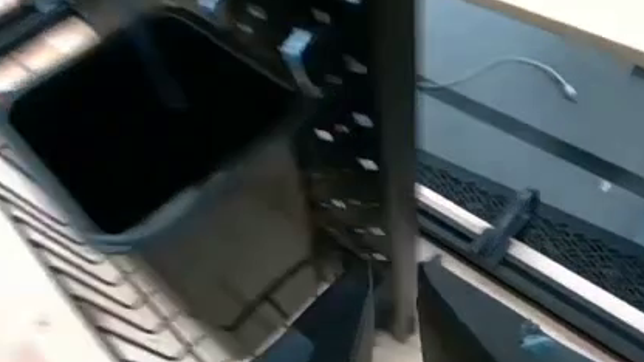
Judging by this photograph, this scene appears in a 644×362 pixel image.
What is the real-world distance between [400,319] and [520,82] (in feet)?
5.008

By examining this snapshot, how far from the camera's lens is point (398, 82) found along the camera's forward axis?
0.517ft

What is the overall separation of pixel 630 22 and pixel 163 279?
32.25 inches

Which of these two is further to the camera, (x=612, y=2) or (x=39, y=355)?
(x=612, y=2)

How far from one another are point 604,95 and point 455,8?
2.185 ft

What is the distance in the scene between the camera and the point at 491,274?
37.5cm

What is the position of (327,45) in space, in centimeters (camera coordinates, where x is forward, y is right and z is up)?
(16.1, 0.2, 4.3)

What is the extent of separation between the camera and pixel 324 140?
0.649 feet

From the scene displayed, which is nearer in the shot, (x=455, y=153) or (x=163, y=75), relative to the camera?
(x=163, y=75)

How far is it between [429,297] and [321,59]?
0.101 meters

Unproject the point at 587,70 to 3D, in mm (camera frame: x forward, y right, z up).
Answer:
(1636, 891, 371)

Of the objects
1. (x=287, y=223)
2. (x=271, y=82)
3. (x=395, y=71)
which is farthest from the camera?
(x=287, y=223)

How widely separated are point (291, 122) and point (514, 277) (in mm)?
262

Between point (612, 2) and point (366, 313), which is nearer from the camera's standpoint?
point (366, 313)

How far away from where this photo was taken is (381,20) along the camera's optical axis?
0.140 metres

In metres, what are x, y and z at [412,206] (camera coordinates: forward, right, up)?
(0.212, 0.039, -0.011)

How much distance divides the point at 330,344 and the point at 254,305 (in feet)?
0.579

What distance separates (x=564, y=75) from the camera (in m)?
1.640

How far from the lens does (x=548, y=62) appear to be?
1.687 meters

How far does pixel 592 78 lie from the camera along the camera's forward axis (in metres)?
1.608

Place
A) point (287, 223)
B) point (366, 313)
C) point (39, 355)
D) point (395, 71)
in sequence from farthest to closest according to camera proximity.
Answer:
point (39, 355) → point (287, 223) → point (395, 71) → point (366, 313)

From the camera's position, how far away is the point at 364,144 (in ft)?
0.604

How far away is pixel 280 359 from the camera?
6.3 centimetres
